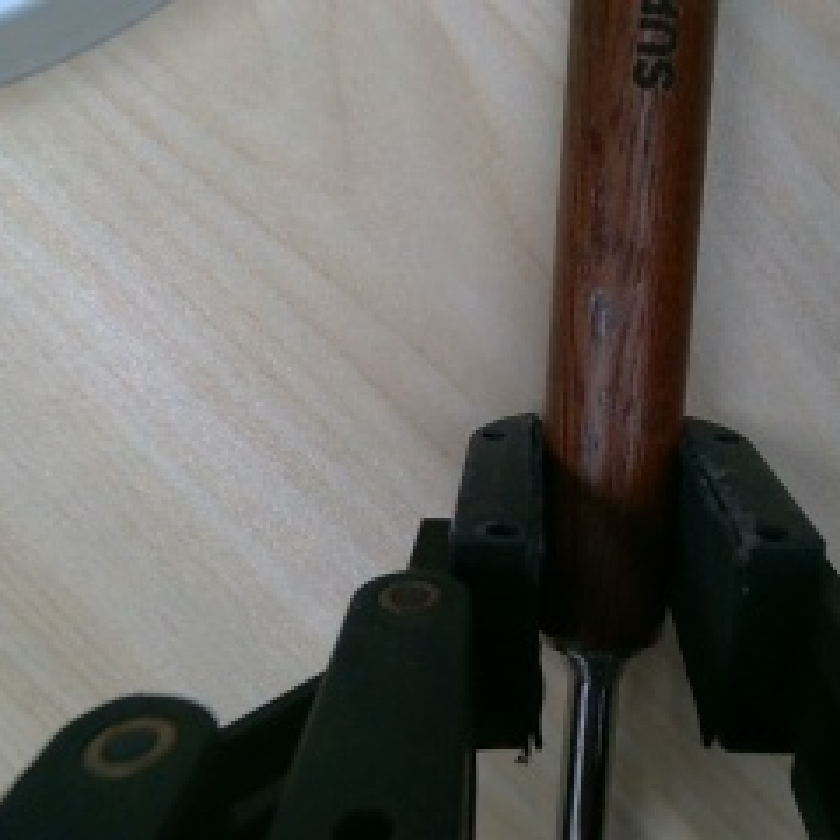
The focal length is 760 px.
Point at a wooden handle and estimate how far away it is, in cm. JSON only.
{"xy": [638, 40], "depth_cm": 9.1}
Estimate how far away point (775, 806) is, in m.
0.117
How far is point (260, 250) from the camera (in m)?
0.108
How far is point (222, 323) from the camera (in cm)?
10.9
